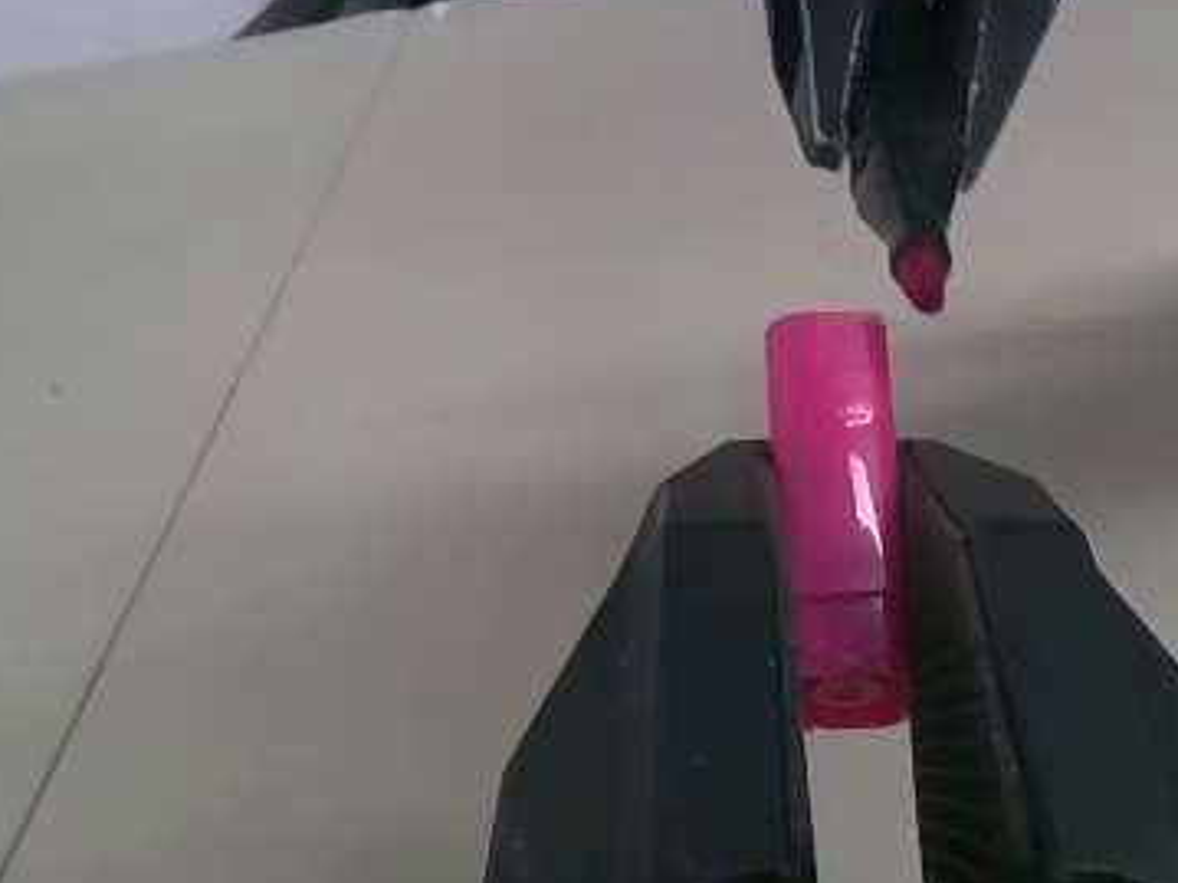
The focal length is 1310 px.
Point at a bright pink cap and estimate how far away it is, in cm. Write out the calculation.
Position in the image: (835, 474)
Edges: (824, 314), (856, 726)
Apparent span = sqrt((856 - 824)^2 + (726 - 314)^2) = 413 px
Real span ≈ 3.0 cm
Distance from the camera = focal length * real span / apparent span = 1310 * 3.0 / 413 = 9.5 cm
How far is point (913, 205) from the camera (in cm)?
11.4
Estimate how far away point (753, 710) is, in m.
0.066
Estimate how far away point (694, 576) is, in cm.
7.6
